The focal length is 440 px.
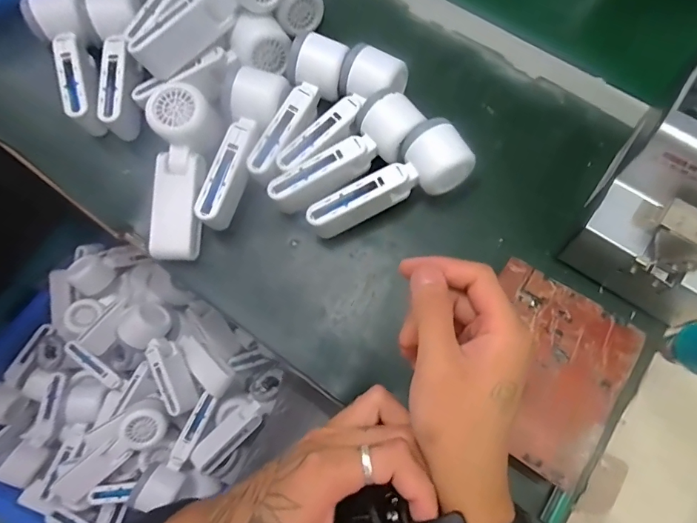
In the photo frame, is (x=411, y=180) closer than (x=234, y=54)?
Yes

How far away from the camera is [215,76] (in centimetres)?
47.9

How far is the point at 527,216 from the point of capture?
0.426m

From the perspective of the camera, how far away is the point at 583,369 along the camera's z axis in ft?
1.091

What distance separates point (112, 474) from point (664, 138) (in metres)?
0.751

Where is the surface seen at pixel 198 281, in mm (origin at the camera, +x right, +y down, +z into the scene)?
(-141, 20, 448)

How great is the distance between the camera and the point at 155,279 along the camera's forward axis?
72.5 centimetres

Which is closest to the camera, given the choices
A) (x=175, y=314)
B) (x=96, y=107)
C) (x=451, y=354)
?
(x=451, y=354)

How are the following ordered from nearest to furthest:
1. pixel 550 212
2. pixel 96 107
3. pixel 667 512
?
1. pixel 667 512
2. pixel 550 212
3. pixel 96 107

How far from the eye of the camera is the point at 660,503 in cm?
32.6

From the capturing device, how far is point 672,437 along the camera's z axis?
1.107 ft

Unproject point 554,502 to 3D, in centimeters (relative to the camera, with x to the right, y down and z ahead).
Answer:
(16.5, 19.3, 33.1)

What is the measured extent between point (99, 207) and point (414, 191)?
1.202 ft

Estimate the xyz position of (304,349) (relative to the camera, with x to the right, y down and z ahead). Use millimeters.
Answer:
(-38, 80, 407)

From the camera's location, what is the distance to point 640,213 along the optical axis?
324 millimetres

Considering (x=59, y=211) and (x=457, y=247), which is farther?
(x=59, y=211)

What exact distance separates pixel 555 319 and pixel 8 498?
0.826 metres

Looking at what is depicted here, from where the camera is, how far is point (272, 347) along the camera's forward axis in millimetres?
407

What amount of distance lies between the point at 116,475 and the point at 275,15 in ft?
2.054

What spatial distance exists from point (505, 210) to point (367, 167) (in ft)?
0.482

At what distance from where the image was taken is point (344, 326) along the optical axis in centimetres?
41.3

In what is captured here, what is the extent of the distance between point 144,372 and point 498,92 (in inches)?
25.18
